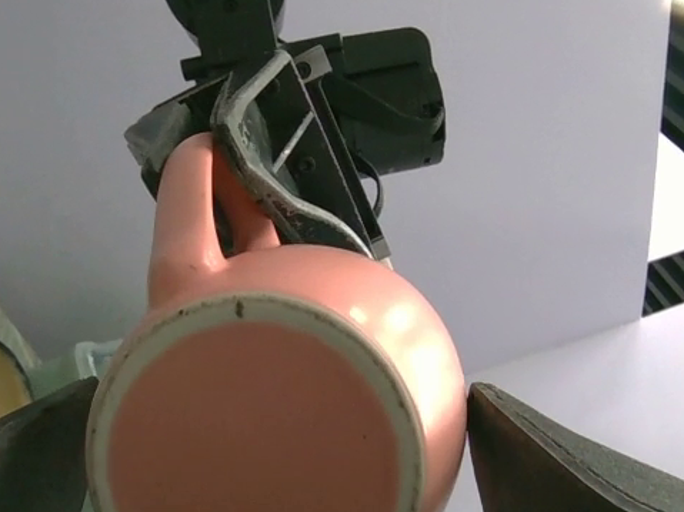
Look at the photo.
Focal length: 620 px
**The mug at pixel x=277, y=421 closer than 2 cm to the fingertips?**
no

